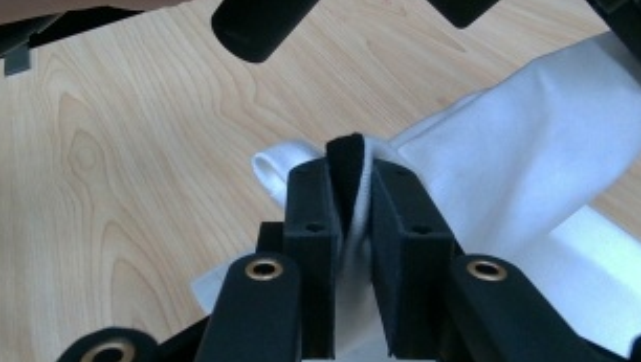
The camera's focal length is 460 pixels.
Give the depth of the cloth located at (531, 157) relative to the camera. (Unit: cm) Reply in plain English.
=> Somewhere near 14.4 centimeters.
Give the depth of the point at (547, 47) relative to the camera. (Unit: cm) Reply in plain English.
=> Somewhere near 34.4 centimeters.
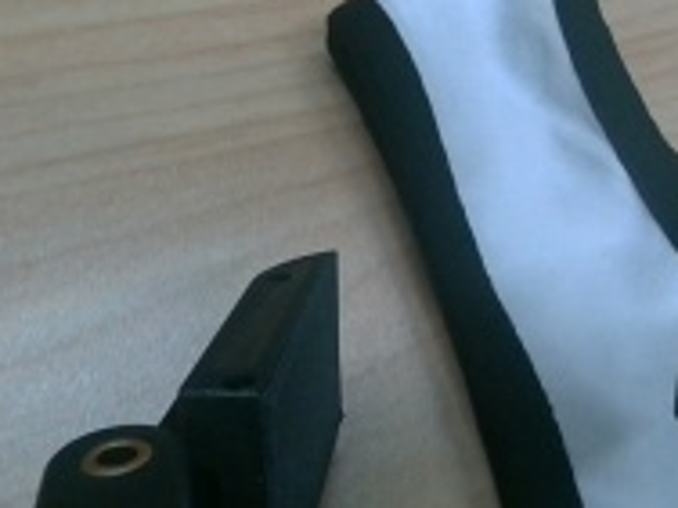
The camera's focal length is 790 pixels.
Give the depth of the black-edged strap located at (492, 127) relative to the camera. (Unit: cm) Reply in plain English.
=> Somewhere near 12.8 centimeters.
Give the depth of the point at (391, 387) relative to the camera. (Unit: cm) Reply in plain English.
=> Somewhere near 12.1 centimeters.
